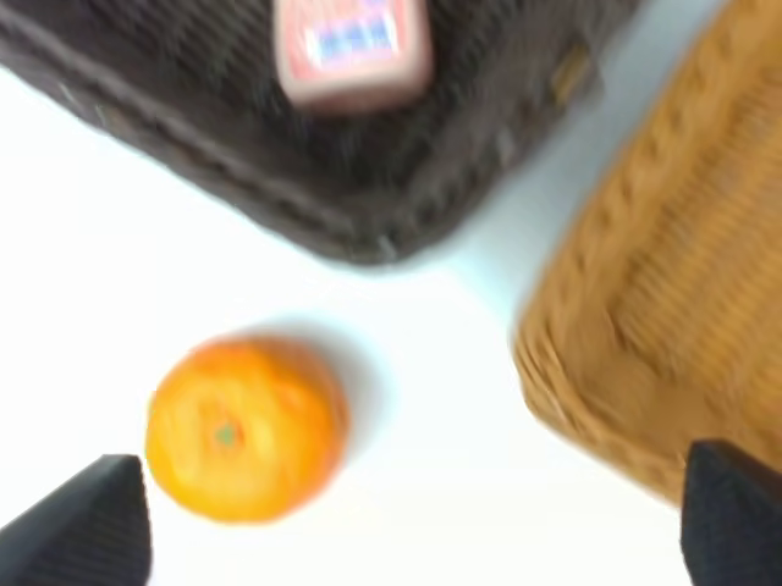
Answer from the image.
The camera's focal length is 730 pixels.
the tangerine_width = 7.0 centimetres
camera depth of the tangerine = 24.8 centimetres
